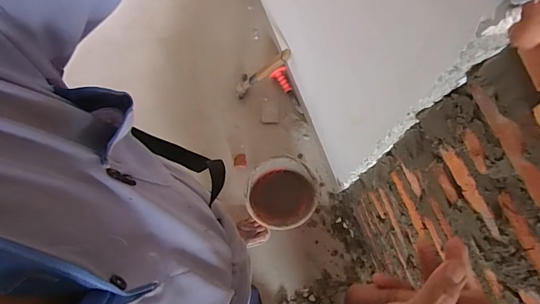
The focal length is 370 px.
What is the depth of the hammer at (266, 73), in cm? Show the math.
Edges: (236, 91), (290, 49)
True size across the line of sight ≈ 26.3 cm
Size in the image = sqrt((290 - 236)^2 + (91 - 49)^2) = 68 px
Depth = focal length * true size / size in the image = 370 * 26.3 / 68 = 143.1 cm
